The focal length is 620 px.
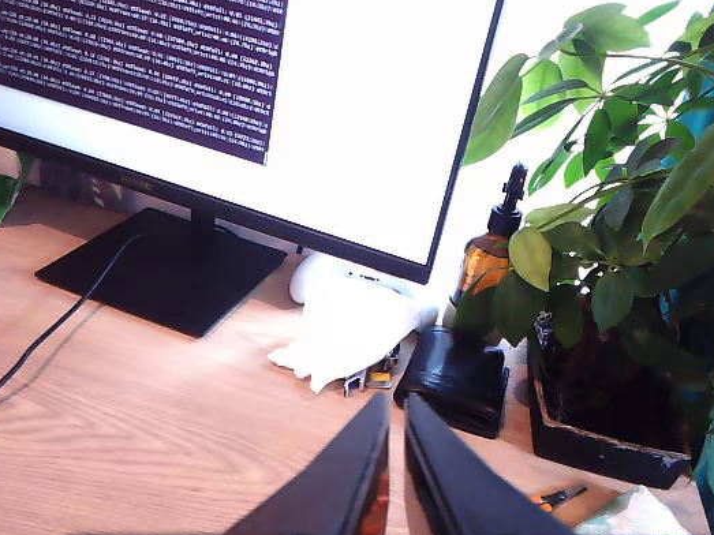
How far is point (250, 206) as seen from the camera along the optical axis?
0.54m

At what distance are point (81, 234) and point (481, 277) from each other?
1.457 ft

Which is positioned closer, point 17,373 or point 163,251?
point 17,373

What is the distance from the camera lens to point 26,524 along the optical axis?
398mm

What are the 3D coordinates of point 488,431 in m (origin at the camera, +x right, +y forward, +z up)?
(0.110, 0.516, -0.139)

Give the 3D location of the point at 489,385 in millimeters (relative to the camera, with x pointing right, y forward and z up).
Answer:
(117, 541, -104)

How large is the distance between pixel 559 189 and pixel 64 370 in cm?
47.1

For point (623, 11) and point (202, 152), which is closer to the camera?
point (623, 11)

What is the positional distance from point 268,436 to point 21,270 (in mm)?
324

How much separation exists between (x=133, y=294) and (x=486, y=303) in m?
0.34

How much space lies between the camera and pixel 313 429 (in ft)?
1.64

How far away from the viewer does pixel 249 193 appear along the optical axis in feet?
1.76

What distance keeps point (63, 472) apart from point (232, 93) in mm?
308

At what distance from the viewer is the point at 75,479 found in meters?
0.43

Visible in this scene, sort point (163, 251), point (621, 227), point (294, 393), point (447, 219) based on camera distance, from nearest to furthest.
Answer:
point (621, 227) → point (447, 219) → point (294, 393) → point (163, 251)

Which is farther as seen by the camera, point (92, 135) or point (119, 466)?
point (92, 135)

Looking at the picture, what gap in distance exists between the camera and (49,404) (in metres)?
0.49

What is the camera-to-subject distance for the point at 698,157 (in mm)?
262

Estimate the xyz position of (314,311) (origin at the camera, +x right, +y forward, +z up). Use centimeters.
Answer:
(-3.9, 57.5, -4.1)

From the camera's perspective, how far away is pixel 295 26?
470mm

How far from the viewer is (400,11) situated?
44.0 cm

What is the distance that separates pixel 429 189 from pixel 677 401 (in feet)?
0.94

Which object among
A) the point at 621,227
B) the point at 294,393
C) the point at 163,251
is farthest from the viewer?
the point at 163,251
